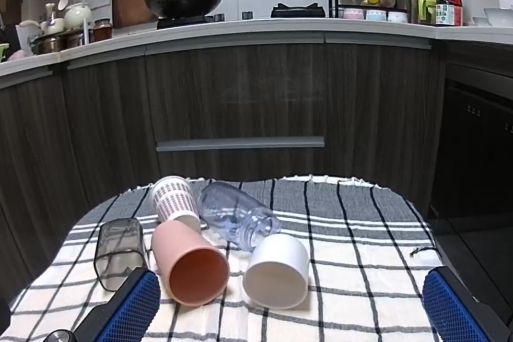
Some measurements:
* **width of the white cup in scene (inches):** 2.5
